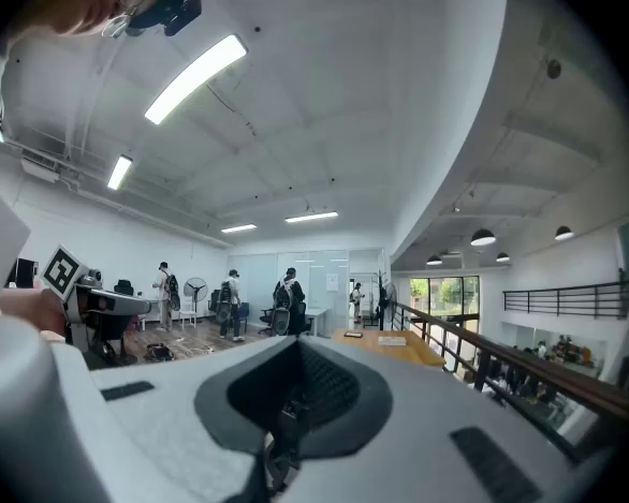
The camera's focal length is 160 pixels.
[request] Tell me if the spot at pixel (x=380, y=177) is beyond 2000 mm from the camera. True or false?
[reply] true
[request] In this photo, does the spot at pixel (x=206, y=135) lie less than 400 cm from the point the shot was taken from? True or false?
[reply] true
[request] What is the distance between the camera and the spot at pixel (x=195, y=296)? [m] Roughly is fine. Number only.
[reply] 4.14
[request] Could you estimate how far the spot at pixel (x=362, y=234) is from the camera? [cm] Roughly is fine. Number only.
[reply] 440
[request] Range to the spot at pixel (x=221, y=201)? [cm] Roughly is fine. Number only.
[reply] 429
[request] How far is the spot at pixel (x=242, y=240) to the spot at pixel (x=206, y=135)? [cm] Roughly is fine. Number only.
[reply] 385
